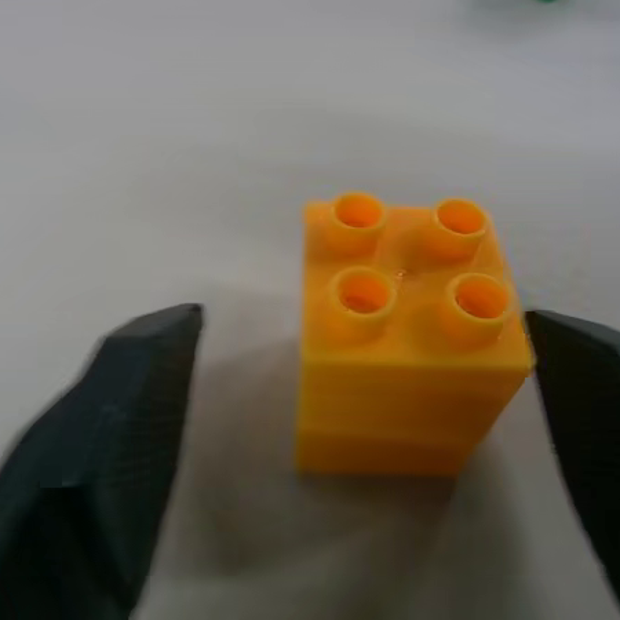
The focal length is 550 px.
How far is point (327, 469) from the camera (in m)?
0.096
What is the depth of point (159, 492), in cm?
7.5
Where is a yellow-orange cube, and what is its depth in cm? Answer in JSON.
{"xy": [409, 339], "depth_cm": 7.9}
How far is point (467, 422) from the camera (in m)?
0.086
